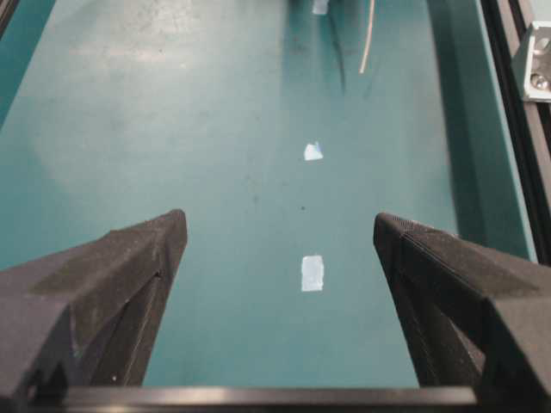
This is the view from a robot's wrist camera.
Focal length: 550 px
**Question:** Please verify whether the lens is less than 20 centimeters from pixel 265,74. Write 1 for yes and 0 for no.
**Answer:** 0

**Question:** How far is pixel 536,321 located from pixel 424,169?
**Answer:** Close to 20.6 centimeters.

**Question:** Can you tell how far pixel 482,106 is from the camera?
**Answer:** 31.5 centimeters, roughly.

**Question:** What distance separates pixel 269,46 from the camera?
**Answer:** The camera is 34.1 centimeters from pixel 269,46.

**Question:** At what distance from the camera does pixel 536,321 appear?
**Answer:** 9.1 centimeters or so.

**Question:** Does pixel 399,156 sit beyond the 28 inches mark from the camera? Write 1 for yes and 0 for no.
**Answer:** 0

